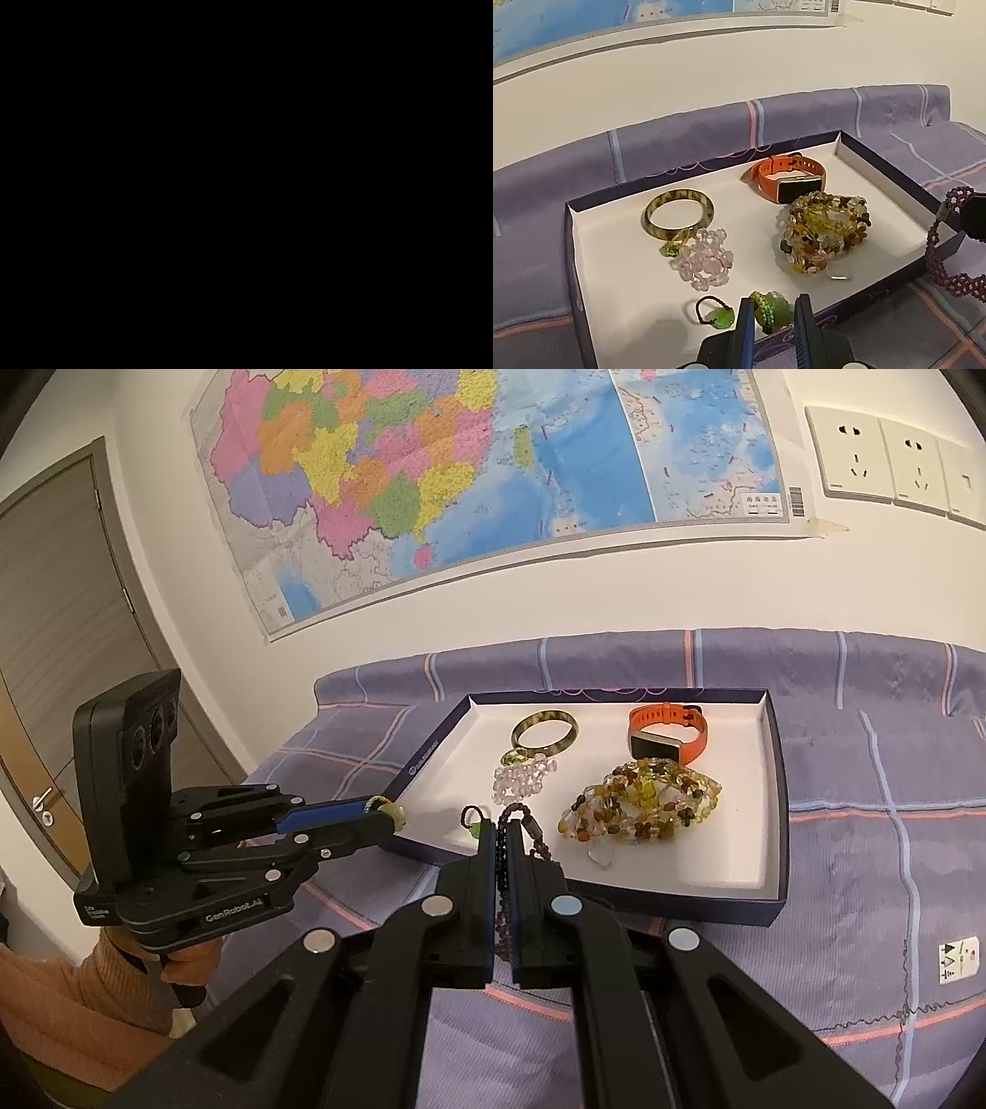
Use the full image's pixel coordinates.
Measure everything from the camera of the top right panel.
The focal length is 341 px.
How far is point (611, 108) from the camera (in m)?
0.325
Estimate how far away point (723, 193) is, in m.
0.320
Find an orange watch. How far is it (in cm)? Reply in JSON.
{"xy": [797, 186], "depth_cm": 30.5}
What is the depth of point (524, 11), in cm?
21.1
